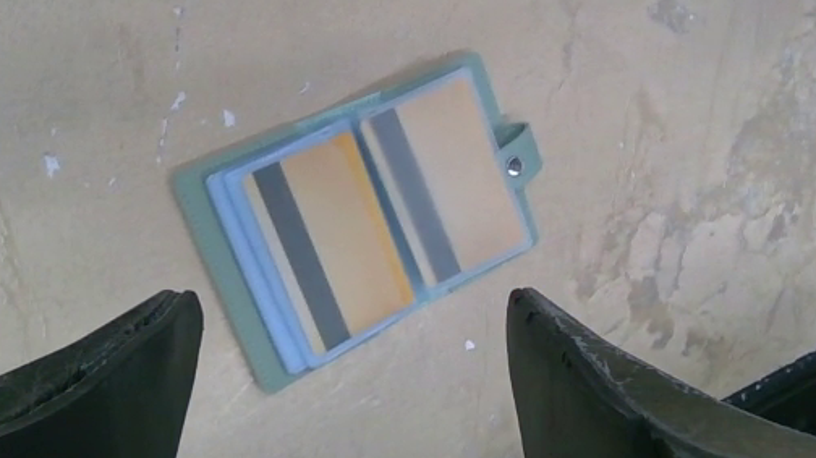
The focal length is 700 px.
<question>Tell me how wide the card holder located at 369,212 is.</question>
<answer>Width-wise, the card holder located at 369,212 comes in at 10.0 cm.</answer>
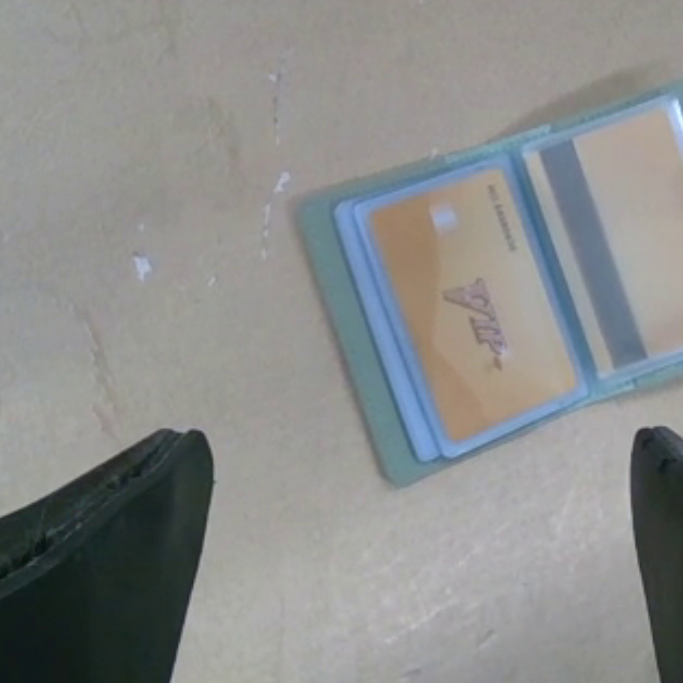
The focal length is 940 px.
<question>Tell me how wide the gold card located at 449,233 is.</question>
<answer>Width-wise, the gold card located at 449,233 comes in at 5.3 cm.</answer>
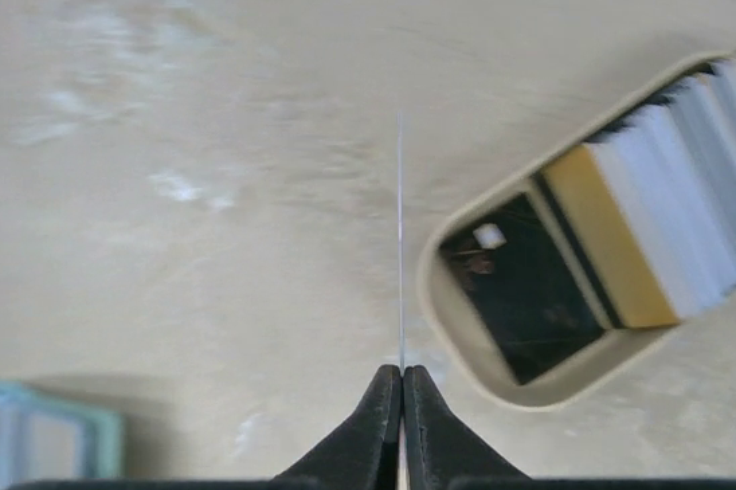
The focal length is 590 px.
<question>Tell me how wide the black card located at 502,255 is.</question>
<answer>Width-wise, the black card located at 502,255 comes in at 5.0 cm.</answer>
